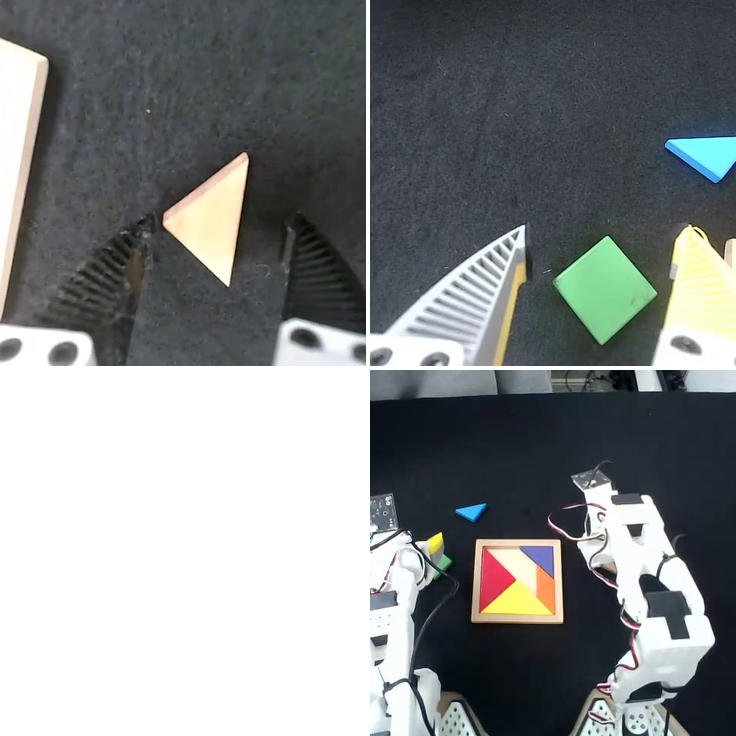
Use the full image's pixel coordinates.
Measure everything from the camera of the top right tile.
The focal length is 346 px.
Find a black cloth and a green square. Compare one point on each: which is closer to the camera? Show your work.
Black cloth: at (426, 115), depth: about 20.7 cm
Green square: at (606, 288), depth: about 16.1 cm
Comparison: 16.1 < 20.7
Closer: green square
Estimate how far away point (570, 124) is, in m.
0.203
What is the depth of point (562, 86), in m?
0.213
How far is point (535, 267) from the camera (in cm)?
17.3
